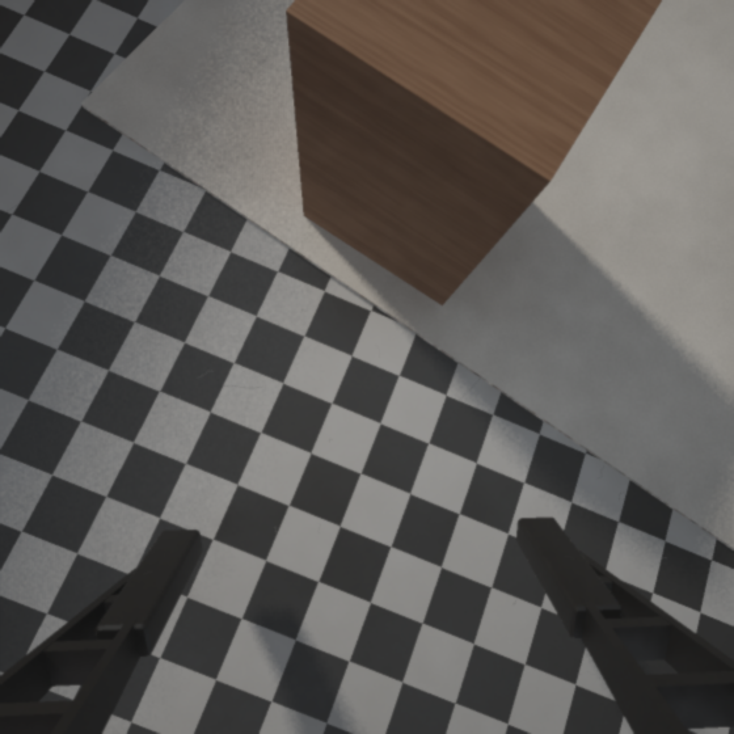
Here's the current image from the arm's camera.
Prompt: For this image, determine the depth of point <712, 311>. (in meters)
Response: 0.154 m

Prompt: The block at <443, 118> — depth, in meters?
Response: 0.077 m

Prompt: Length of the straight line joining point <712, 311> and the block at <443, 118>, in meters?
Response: 0.136 m

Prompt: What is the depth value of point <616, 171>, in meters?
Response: 0.160 m

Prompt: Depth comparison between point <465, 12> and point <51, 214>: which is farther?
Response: point <51, 214>

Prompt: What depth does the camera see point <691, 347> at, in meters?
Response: 0.150 m

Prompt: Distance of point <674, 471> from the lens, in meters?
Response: 0.142 m

